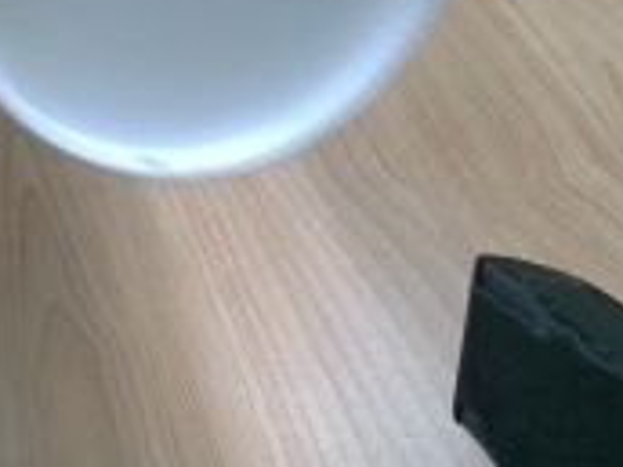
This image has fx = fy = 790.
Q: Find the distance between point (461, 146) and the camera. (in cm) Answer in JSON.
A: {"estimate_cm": 30.4}
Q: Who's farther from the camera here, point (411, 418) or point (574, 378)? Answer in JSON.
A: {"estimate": "point (411, 418)"}
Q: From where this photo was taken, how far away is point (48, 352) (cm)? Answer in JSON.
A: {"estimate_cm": 24.0}
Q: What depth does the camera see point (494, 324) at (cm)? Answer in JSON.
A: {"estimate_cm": 9.8}
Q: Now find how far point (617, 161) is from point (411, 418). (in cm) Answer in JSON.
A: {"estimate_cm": 12.7}
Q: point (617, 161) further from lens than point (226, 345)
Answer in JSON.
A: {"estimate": true}
